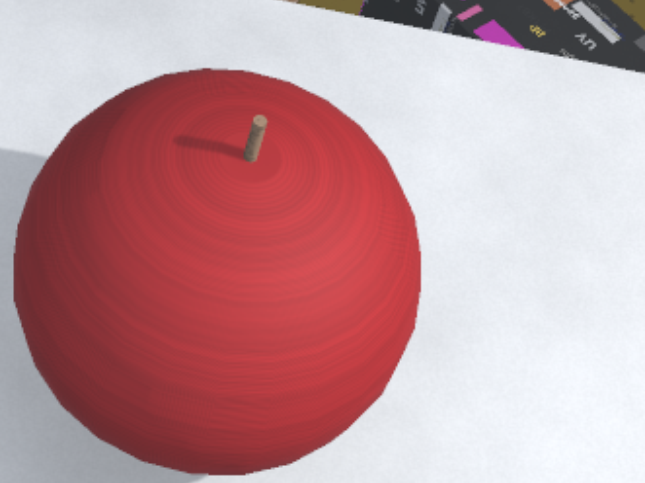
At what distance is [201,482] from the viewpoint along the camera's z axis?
35.7cm

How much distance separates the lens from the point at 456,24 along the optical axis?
0.628m

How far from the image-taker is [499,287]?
0.401 m

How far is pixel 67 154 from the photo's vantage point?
325 millimetres

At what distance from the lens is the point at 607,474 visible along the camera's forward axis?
37.8 cm

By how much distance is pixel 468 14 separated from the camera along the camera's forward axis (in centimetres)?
62.9

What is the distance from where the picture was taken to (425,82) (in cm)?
43.2

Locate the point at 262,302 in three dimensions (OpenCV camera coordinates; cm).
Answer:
(-1.0, 1.0, 30.7)

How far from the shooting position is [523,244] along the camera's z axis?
0.409 metres

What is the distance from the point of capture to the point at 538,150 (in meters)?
0.426
